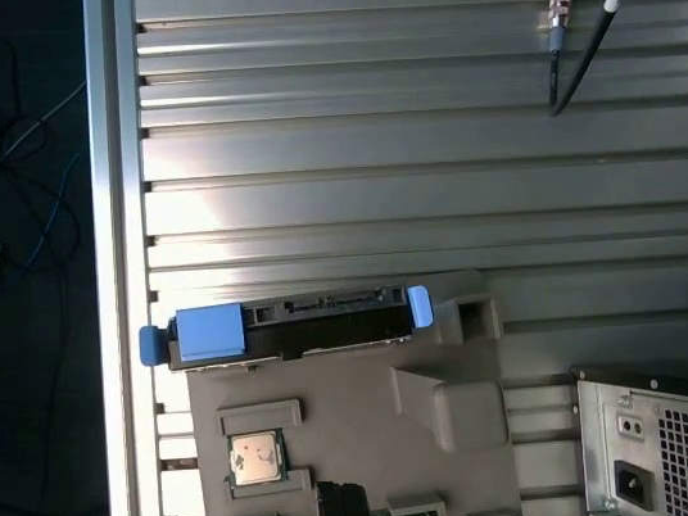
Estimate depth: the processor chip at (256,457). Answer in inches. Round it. 13
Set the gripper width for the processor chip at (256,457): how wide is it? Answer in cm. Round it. 4
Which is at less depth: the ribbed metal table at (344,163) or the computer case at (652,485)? computer case
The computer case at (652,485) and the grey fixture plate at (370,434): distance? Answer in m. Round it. 0.17
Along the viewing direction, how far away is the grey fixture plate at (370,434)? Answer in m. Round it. 0.35
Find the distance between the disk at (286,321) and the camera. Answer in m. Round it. 0.21
